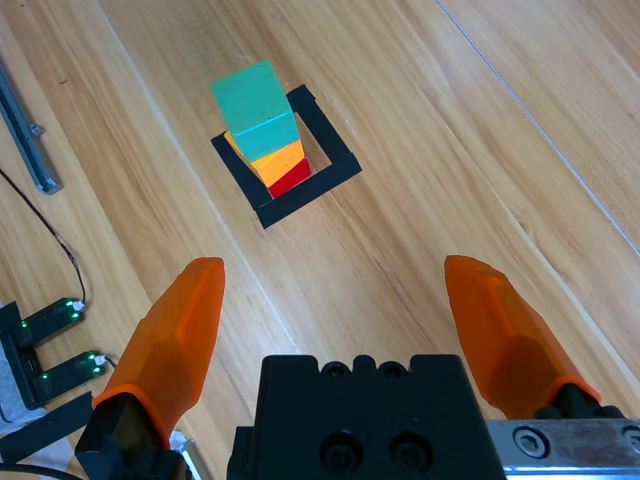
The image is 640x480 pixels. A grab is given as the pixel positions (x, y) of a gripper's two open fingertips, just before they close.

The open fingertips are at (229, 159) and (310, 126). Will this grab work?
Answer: Yes

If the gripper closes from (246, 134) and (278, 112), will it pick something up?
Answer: No

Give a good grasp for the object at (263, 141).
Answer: [[221, 145], [303, 102]]

